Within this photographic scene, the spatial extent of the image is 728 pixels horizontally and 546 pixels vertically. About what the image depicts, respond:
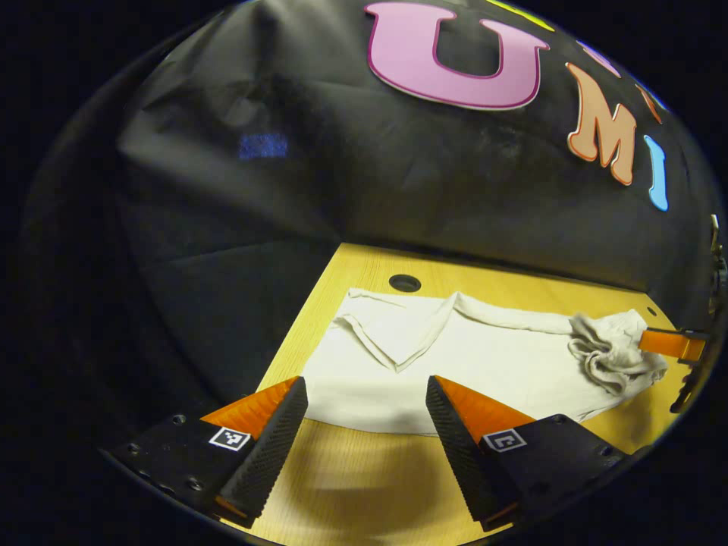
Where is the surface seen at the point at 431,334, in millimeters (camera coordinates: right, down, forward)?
(58, 60, 197)

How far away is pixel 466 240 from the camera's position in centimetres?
29.8

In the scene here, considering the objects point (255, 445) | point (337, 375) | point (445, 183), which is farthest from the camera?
point (445, 183)

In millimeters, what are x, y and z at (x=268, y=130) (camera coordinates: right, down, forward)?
(-112, -188, 222)

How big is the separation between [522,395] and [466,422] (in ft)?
0.359

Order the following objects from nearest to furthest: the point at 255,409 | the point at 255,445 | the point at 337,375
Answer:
the point at 255,445
the point at 255,409
the point at 337,375

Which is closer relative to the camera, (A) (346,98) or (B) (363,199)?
(A) (346,98)

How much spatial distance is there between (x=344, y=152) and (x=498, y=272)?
275mm

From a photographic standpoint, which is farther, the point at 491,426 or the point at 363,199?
the point at 363,199

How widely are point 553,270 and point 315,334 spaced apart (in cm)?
36.6

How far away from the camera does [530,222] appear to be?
0.262 metres

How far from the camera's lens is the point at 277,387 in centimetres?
11.8

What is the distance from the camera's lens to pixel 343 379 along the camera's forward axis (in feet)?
0.524

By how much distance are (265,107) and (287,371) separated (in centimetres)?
30.7

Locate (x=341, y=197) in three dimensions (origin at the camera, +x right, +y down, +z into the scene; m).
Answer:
(-0.028, -0.104, 0.282)

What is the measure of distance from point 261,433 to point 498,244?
338 millimetres

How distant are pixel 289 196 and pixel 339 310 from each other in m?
0.170

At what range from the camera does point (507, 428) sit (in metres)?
0.067

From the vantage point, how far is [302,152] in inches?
9.56

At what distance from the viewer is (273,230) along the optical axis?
303 mm

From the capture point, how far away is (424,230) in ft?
0.984

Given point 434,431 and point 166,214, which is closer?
point 434,431

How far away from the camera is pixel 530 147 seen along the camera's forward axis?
0.198 metres
